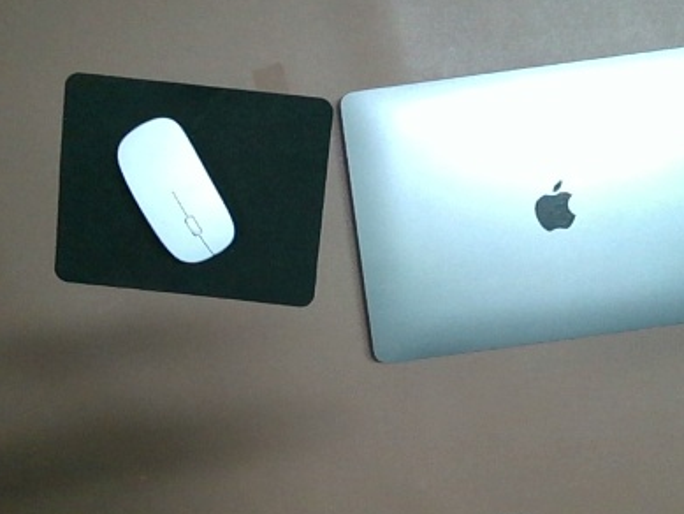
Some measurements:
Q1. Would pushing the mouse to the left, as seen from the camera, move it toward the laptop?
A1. no

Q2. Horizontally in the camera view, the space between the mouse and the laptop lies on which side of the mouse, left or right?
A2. right

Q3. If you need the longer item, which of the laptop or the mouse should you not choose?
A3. the mouse

